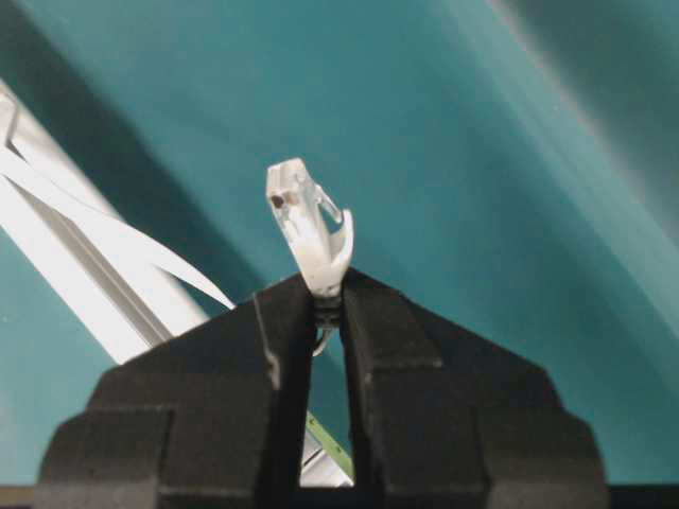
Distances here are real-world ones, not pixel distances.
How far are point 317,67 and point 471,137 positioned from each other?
65 mm

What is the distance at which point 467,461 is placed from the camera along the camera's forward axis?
73 millimetres

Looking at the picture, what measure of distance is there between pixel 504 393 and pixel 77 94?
0.223m

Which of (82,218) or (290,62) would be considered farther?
(290,62)

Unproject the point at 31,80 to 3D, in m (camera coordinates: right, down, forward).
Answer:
(-0.113, -0.069, 0.257)

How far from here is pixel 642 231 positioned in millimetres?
259

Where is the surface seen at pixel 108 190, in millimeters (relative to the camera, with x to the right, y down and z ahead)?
(-82, -27, 249)

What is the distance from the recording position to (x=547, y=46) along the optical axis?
26.7cm

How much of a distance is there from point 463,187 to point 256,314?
0.543 ft

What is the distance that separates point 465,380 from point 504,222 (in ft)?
0.583

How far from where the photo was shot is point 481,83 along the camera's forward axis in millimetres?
268

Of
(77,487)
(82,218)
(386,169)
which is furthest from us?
(386,169)

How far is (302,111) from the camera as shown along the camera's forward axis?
0.856 feet

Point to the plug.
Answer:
(302, 212)

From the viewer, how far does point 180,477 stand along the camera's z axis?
0.069m

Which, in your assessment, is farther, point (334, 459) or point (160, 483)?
point (334, 459)

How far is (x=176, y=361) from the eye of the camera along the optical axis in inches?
3.50

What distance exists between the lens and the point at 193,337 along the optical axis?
97mm
